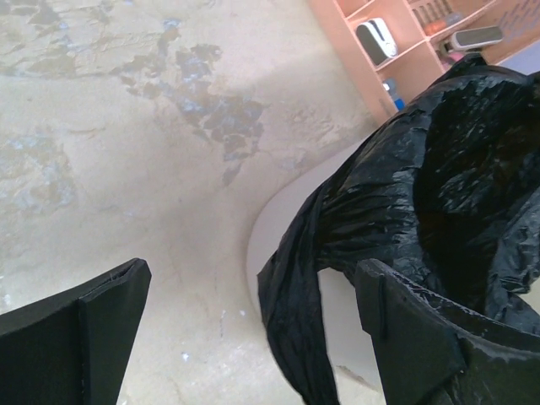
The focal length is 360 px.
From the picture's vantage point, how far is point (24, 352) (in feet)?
0.258

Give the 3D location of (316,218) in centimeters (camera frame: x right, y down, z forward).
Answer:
(2.8, 1.0, 21.8)

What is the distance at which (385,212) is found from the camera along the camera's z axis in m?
0.204

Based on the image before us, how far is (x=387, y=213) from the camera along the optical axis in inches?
7.98

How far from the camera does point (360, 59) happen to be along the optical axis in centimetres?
49.4

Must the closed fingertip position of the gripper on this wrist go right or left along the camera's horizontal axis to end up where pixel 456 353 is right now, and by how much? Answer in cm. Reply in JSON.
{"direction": "right", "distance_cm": 4.4}

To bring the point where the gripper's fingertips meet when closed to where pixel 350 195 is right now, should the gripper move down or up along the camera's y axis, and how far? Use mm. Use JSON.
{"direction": "up", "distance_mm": 31}

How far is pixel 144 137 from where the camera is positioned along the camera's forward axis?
0.380 metres

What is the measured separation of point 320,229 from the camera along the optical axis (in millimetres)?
219

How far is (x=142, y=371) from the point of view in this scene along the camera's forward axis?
1.101 feet

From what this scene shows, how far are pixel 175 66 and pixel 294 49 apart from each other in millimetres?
169

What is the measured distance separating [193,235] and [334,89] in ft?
0.936

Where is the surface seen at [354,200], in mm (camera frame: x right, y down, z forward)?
(50, -1, 213)

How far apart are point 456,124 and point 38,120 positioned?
0.359 meters

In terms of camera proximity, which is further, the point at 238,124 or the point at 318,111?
the point at 318,111

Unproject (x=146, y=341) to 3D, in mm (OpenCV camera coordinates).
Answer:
(-117, 131, 342)

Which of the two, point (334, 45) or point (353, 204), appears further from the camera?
point (334, 45)

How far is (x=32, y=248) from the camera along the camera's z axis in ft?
1.045

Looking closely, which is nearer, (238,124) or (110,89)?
(110,89)

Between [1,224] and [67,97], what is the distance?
134 mm

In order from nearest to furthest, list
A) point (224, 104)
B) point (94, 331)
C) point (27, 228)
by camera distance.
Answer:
1. point (94, 331)
2. point (27, 228)
3. point (224, 104)

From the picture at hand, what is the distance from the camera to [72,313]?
0.096 m

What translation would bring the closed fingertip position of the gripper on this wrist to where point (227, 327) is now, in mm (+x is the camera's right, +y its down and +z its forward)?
(-39, 104, 229)

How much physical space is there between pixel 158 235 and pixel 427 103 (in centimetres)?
27.2

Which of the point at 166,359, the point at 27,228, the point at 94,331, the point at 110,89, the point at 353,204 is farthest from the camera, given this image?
the point at 110,89

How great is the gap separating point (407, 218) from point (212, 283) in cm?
23.8

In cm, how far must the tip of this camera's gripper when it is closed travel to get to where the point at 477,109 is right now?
19.6
